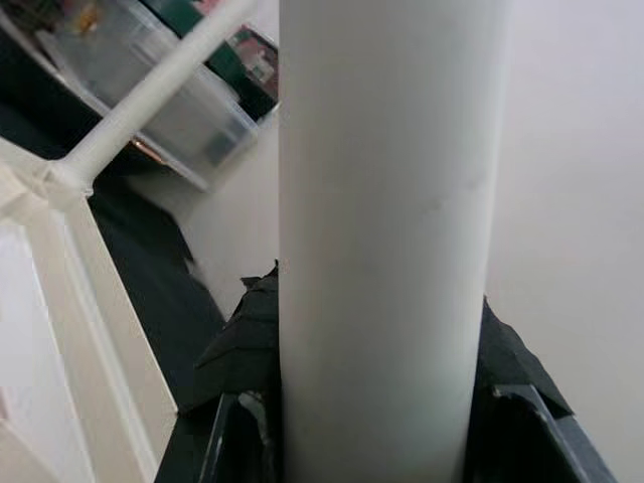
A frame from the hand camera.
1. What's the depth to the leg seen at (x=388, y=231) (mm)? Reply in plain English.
The camera is 54mm from the leg seen at (x=388, y=231).
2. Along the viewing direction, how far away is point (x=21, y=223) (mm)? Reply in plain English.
About 389mm from the camera.
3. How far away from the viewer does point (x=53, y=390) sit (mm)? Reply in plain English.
It's roughly 283mm from the lens.
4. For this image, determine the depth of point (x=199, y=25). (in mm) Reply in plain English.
That's 462mm.
